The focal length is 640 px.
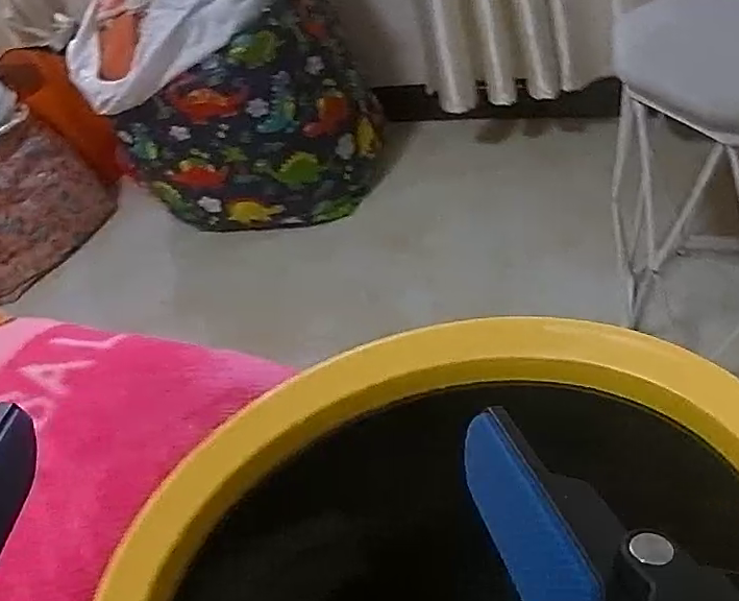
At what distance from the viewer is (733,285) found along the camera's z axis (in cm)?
90.4

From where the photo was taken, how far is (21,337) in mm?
381

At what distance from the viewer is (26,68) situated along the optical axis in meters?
1.379

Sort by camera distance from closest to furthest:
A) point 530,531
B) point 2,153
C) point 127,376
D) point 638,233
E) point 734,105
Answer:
point 530,531 → point 127,376 → point 734,105 → point 638,233 → point 2,153

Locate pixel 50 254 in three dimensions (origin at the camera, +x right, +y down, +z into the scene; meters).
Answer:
(-0.736, -0.101, 1.353)

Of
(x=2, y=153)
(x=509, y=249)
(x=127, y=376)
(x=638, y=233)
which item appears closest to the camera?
(x=127, y=376)

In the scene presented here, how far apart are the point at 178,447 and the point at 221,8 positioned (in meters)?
0.861

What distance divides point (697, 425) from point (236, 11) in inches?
37.77

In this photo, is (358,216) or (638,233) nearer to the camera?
(638,233)

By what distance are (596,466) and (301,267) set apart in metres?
0.957

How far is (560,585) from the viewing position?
81 mm

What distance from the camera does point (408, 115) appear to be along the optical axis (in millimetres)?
1449

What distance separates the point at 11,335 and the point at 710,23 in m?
0.769

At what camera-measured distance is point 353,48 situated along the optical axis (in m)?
1.373

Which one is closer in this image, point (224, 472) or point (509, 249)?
point (224, 472)

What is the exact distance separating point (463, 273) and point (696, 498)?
34.12 inches

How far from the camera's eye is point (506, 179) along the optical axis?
124.2cm

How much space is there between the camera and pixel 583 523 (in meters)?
0.086

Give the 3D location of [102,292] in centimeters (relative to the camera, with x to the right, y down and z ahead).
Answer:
(-55.8, -1.2, 126.5)

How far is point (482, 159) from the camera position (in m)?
1.309

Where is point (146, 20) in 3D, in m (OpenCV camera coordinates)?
(-0.369, -0.478, 0.969)

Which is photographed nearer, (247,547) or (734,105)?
(247,547)

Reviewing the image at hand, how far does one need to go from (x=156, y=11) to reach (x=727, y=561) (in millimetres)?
1065
